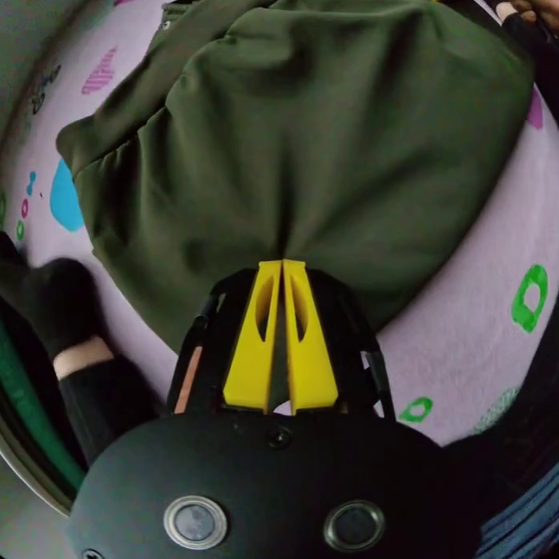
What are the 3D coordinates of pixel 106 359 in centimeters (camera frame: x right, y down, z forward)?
(-23.2, 11.1, 23.9)

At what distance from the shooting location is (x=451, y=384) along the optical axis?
0.189m

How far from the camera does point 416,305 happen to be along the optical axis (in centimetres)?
18.1

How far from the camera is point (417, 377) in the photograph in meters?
0.192

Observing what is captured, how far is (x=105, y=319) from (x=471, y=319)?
41.8 cm

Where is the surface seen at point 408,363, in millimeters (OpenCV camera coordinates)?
(126, 84, 191)

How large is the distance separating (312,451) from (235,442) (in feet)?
0.062

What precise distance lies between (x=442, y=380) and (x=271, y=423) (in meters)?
0.234

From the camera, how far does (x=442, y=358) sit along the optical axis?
18.6 cm

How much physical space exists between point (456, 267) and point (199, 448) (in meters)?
0.228

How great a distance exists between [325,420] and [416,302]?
0.171 meters

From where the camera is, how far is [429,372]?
0.622 feet

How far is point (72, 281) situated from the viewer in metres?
0.216

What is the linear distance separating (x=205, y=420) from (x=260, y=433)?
0.58 inches

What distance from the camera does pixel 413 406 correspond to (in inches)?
7.77

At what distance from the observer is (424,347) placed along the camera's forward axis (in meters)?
0.187

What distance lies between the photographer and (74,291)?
0.220 meters

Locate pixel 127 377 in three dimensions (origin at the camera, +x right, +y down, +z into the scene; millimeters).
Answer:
(-199, 132, 240)
